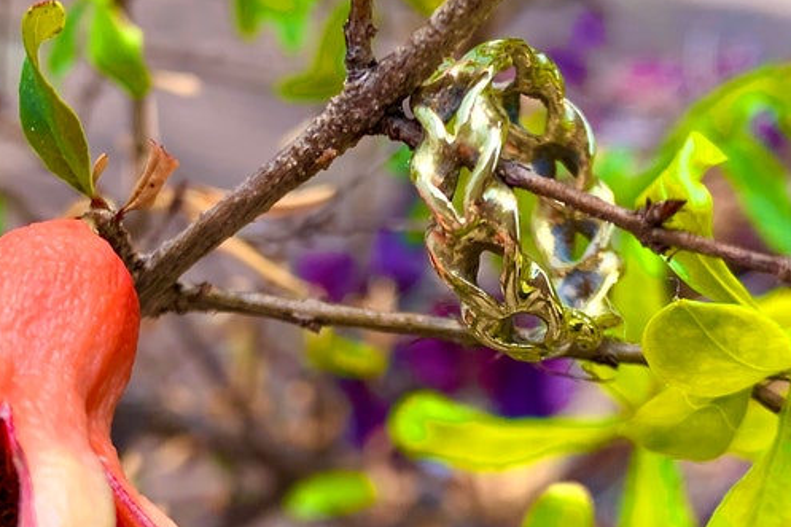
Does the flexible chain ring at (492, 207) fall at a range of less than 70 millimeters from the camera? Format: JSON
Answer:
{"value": false}
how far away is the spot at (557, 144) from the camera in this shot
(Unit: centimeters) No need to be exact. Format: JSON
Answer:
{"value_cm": 10}
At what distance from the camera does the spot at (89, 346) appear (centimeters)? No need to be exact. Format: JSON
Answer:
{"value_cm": 10}
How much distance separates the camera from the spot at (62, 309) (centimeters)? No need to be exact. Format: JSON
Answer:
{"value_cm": 10}
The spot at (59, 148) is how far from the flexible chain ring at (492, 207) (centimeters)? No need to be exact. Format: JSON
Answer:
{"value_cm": 3}
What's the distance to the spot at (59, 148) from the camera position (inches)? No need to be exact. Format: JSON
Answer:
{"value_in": 4}
